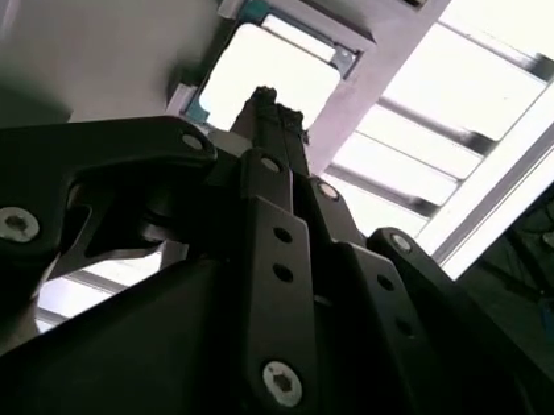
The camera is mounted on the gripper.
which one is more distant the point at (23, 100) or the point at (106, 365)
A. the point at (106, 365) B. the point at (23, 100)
B.
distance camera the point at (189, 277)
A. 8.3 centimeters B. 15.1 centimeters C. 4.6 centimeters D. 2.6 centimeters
A.
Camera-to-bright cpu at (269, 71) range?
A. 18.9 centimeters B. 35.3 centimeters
A.
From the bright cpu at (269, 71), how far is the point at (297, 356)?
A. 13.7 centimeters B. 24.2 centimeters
A.
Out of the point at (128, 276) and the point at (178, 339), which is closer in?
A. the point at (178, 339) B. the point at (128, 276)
A.
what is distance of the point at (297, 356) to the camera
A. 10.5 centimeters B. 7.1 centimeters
B.
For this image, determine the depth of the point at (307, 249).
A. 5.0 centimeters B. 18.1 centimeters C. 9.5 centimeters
C.
